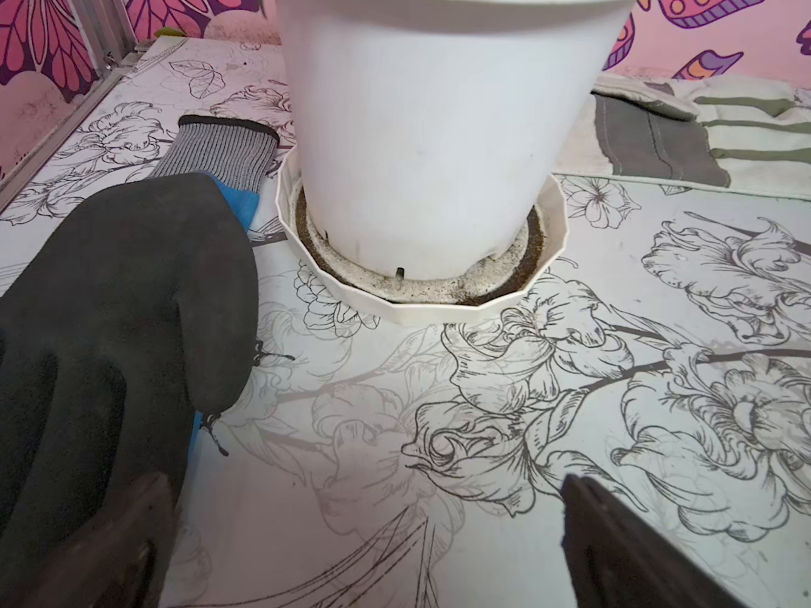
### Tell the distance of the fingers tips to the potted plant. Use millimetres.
119 mm

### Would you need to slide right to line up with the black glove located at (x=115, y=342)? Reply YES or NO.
NO

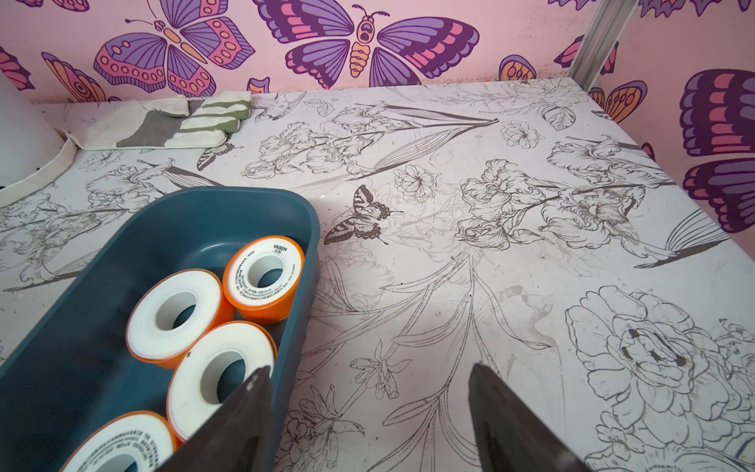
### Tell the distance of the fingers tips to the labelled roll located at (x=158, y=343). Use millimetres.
186 mm

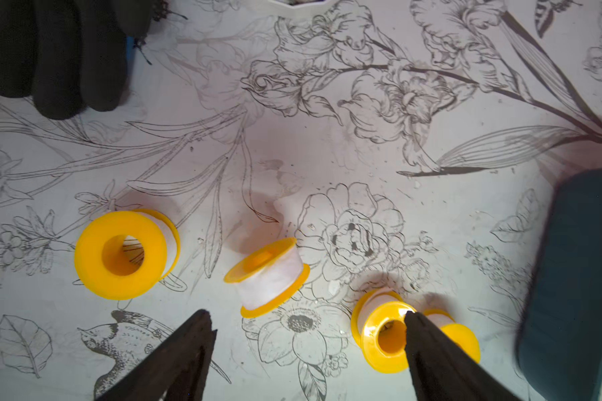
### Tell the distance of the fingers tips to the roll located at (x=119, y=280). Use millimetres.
150 mm

